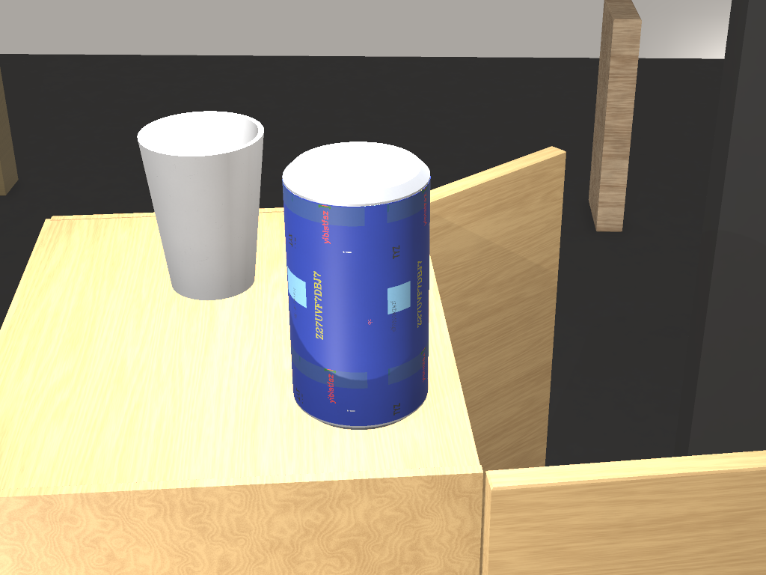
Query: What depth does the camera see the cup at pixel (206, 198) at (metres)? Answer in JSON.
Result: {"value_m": 0.649}
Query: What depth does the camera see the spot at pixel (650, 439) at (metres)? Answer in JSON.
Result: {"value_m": 2.733}
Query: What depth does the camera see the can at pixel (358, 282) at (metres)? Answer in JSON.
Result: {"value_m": 0.531}
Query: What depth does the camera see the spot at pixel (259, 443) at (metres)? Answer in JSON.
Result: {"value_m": 0.564}
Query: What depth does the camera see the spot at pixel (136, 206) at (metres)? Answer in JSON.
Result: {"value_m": 3.883}
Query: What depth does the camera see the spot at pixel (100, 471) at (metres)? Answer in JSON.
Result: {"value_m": 0.546}
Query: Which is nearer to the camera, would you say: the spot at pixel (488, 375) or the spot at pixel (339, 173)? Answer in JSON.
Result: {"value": "spot at pixel (339, 173)"}
